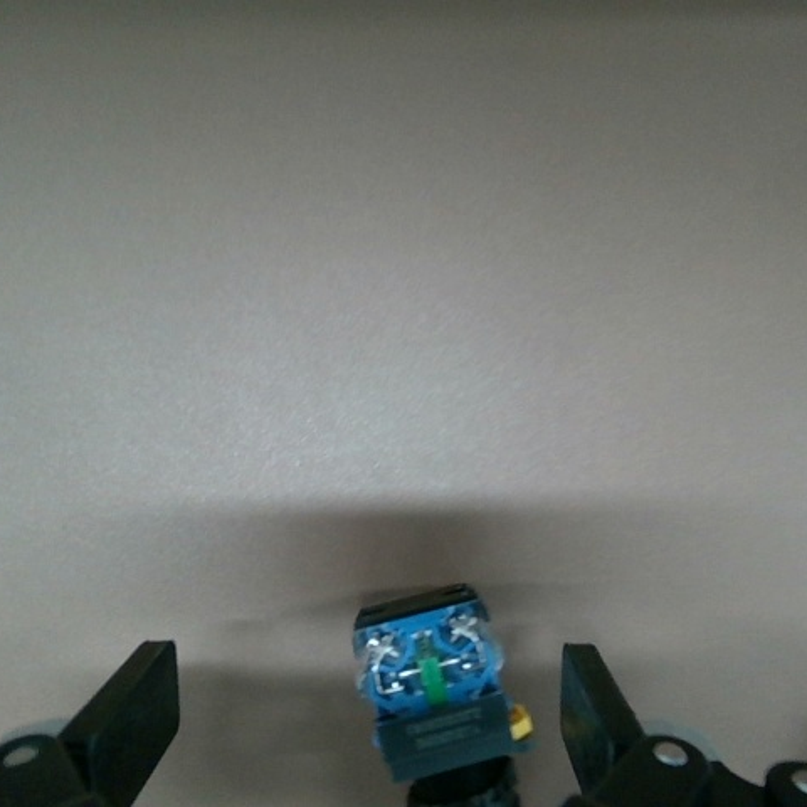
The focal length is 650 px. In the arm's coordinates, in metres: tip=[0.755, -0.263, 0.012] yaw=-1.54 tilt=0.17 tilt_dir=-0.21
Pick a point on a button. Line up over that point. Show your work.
Button: at (427, 681)
Where the gripper would land: (371, 656)
Offset right in the picture ≈ 0.014 m
Offset up in the picture ≈ -0.005 m
Picture right, in the arm's axes = (cos(yaw), sin(yaw)) = (cos(-1.54), sin(-1.54)) = (0.031, -1.000)
Picture up, in the arm's axes = (-sin(yaw), cos(yaw)) = (1.000, 0.031)
Move = offset right × picture right + offset up × picture up = 0.014 × (0.031, -1.000) + (-0.005) × (1.000, 0.031) = (-0.005, -0.014) m
New position = tip + move = (0.755, -0.263) + (-0.005, -0.014) = (0.750, -0.277) m
Length of the move = √((-0.005)² + (-0.014)²) = 0.015 m
Lined up to begin with (within 0.02 m)? 0.015 < 0.02, so yes
